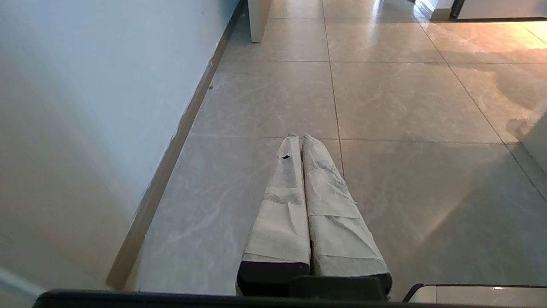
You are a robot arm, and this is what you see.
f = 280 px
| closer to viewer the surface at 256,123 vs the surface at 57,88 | the surface at 57,88 |
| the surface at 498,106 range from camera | 1.18m |
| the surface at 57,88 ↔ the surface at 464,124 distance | 1.31m |
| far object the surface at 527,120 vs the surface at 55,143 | the surface at 527,120 |
